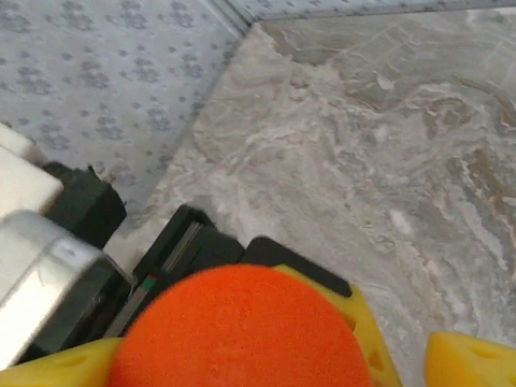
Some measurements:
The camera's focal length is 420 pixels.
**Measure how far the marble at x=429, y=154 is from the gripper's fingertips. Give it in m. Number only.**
0.363

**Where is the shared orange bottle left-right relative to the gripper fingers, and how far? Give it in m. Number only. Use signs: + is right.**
-0.007

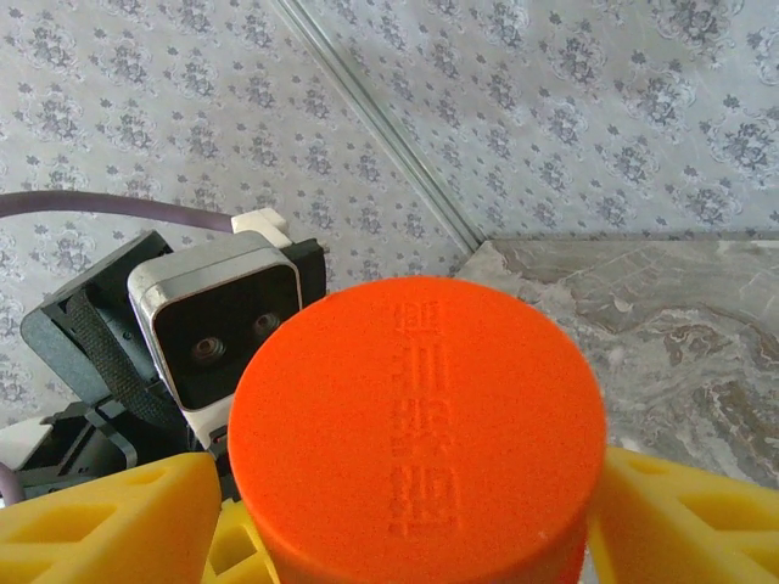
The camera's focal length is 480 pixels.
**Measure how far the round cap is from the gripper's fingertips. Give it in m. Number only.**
0.031

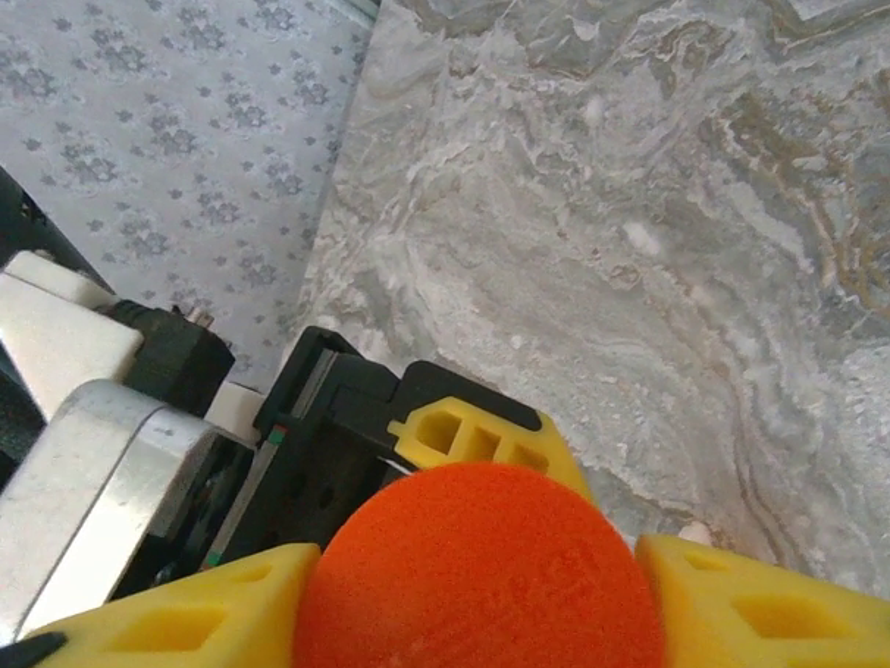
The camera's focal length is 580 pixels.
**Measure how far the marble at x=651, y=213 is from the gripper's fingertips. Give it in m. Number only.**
0.308

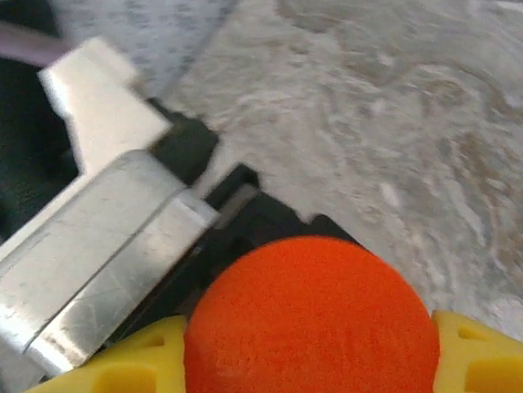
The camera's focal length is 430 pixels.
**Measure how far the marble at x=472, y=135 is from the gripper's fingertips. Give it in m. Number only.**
0.367

